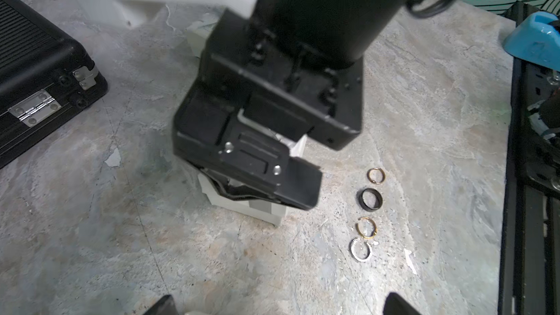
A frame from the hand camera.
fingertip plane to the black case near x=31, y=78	15.7 cm.
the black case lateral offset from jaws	22.6 cm left.
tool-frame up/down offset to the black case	6.6 cm up.
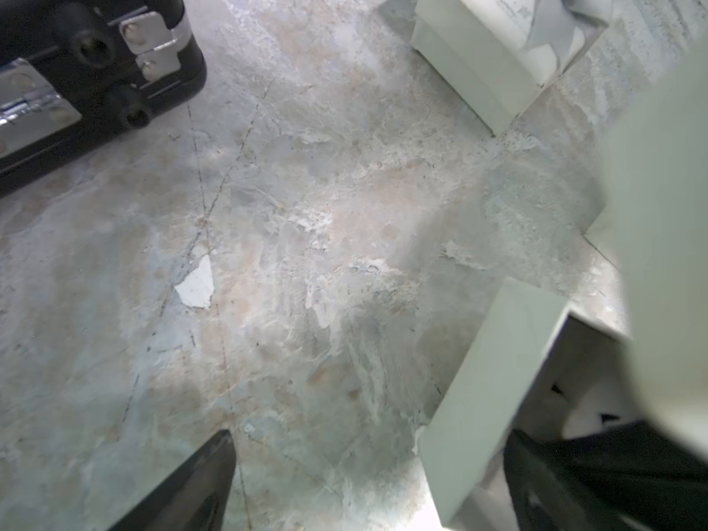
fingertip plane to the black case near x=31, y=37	4.6 cm.
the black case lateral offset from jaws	10.1 cm left.
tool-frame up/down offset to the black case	10.6 cm up.
